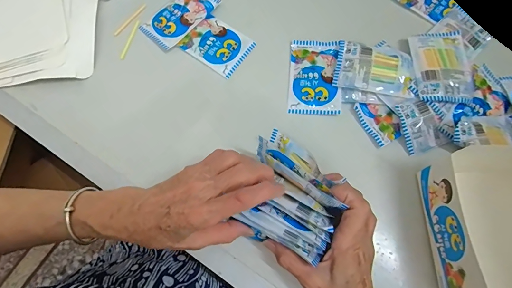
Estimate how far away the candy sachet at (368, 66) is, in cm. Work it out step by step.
Endpoints: (335, 65), (414, 77)
True span: about 9.9 cm
Span in pixels = sqrt((414 - 335)^2 + (77 - 65)^2) = 80 px
Focal length: about 310 px
Distance from the camera = focal length * true span / span in pixels = 310 * 9.9 / 80 = 38.4 cm
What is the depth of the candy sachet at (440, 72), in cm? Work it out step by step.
Endpoints: (440, 32), (440, 101)
True span: about 8.5 cm
Span in pixels = 101 - 32 = 69 px
Distance from the camera = focal length * true span / span in pixels = 310 * 8.5 / 69 = 38.2 cm
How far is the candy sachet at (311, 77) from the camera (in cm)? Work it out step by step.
Endpoints: (314, 40), (314, 115)
True span: about 9.6 cm
Span in pixels = 115 - 40 = 75 px
Distance from the camera = focal length * true span / span in pixels = 310 * 9.6 / 75 = 39.7 cm
